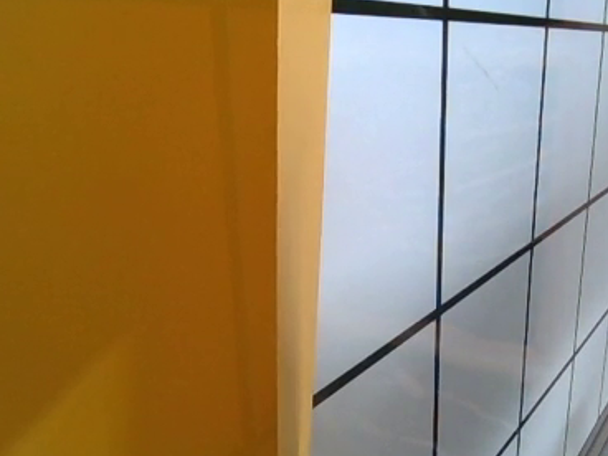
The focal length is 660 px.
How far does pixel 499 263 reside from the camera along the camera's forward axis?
274 mm

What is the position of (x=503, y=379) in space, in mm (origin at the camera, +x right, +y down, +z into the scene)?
(94, 71, 299)

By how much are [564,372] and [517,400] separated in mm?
88

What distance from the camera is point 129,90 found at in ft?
0.38

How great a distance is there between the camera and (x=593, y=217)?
1.315 ft

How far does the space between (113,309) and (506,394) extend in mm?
239

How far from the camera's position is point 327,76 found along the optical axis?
15.8 cm

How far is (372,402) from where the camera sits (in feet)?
0.66

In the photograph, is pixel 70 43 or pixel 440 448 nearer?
pixel 70 43

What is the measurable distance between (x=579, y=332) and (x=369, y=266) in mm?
282

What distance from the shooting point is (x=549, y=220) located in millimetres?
323

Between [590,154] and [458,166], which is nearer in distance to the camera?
[458,166]

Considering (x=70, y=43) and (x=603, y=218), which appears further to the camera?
(x=603, y=218)

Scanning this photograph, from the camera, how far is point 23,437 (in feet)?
0.35

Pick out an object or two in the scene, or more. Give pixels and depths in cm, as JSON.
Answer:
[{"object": "raised paper", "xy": [70, 223], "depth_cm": 11.0}]

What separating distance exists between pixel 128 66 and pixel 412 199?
110 millimetres

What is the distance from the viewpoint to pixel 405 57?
0.618 ft

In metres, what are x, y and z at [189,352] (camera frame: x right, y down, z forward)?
(-0.023, 0.026, 0.135)
